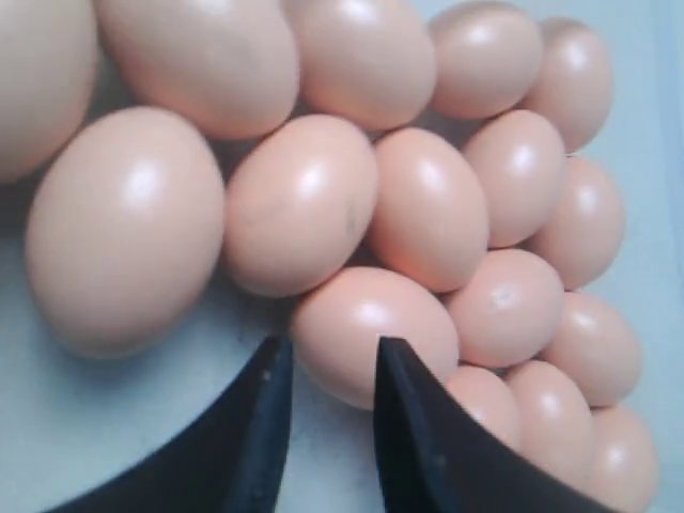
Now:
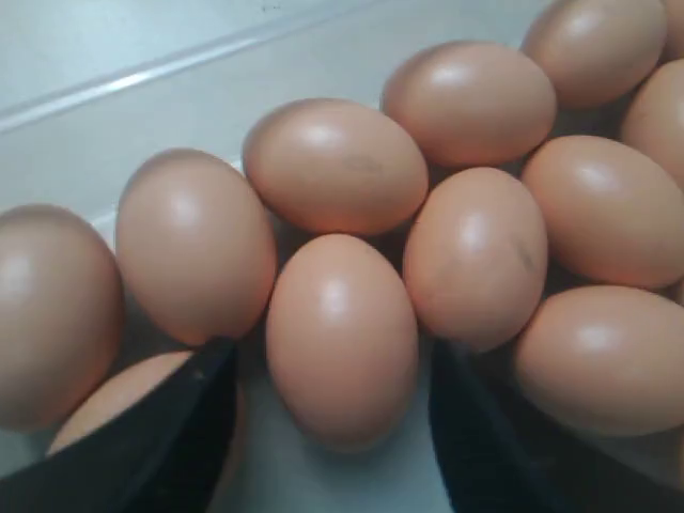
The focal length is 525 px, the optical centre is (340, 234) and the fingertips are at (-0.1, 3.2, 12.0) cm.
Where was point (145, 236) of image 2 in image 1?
out of view
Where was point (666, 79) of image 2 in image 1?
[514, 123]
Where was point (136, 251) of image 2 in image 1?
out of view
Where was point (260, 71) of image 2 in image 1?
out of view
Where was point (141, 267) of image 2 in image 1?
out of view
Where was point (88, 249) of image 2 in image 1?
out of view
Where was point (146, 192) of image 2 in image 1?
out of view
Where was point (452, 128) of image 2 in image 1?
[337, 66]
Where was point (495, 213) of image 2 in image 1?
[341, 168]
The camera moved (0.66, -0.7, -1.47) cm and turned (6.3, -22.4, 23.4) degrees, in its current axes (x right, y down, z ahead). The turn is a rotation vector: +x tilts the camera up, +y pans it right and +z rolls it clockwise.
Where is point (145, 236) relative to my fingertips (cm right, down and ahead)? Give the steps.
In image 1: out of view, so can't triangulate
Depth ≈ 13.6 cm
Right of the camera = (x − centre x) × depth / focal length = (145 − 340) × 13.6 / 525 = -5.1 cm
Down from the camera = (y − centre y) × depth / focal length = (236 − 234) × 13.6 / 525 = 0.1 cm
Offset = (right, down, depth) − fingertips = (-5.1, 0.1, 13.6) − (-0.1, 3.2, 12.0) = (-5.0, -3.1, 1.6) cm
Would closing now pinch that exact spot? no
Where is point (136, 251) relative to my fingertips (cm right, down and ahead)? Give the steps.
In image 1: out of view, so can't triangulate
Depth ≈ 13.5 cm
Right of the camera = (x − centre x) × depth / focal length = (136 − 340) × 13.5 / 525 = -5.2 cm
Down from the camera = (y − centre y) × depth / focal length = (251 − 234) × 13.5 / 525 = 0.4 cm
Offset = (right, down, depth) − fingertips = (-5.2, 0.4, 13.5) − (-0.1, 3.2, 12.0) = (-5.1, -2.8, 1.5) cm
Would closing now pinch that exact spot? no
